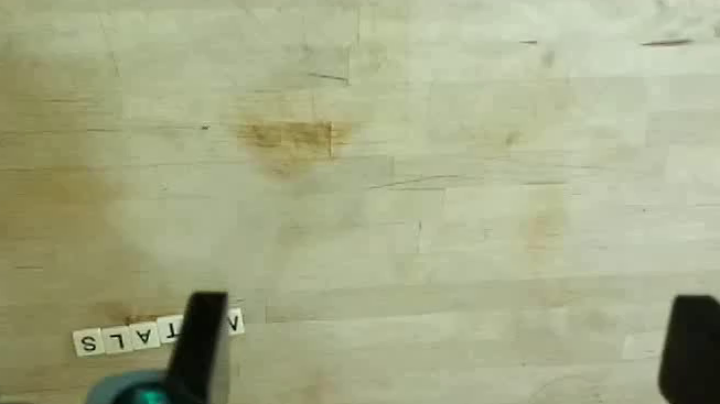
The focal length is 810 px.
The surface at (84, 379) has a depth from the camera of 21.1in.
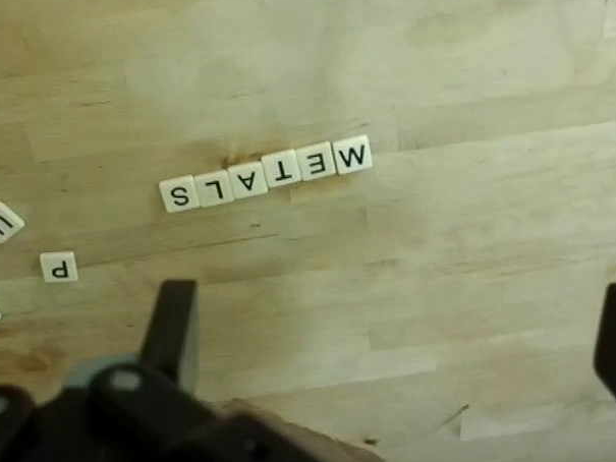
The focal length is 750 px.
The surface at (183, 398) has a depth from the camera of 4.3in.
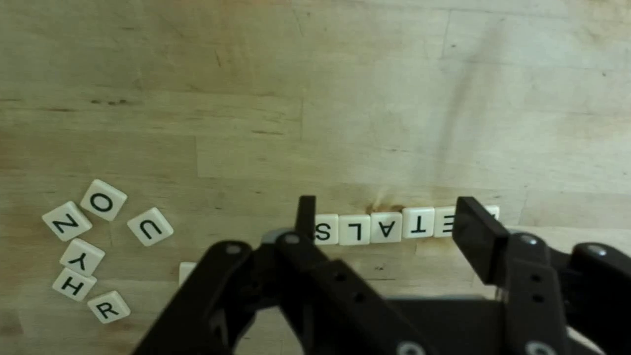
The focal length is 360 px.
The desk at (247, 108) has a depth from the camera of 7.4in.
